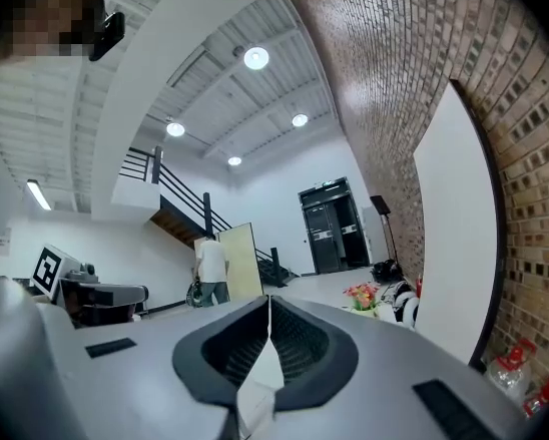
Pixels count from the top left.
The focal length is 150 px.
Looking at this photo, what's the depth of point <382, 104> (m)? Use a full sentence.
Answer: The camera is separated from point <382, 104> by 1.336 meters.
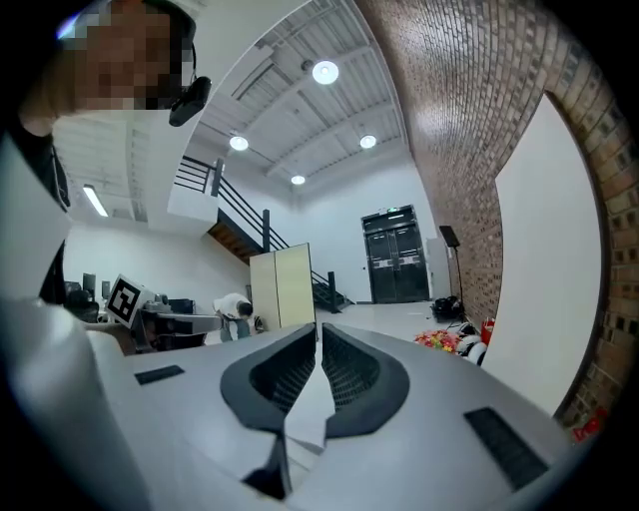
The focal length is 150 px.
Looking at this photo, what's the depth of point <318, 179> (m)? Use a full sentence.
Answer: The camera is separated from point <318, 179> by 6.660 meters.
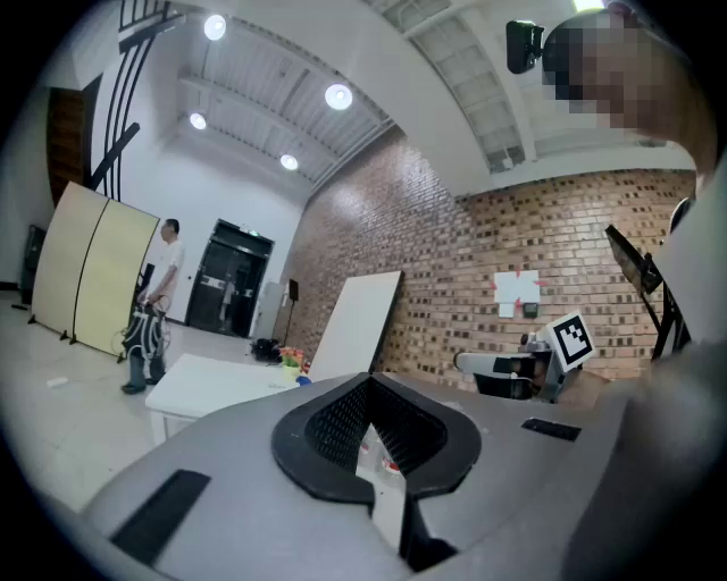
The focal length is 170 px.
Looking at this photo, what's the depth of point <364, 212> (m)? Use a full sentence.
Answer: The camera is separated from point <364, 212> by 2.619 meters.
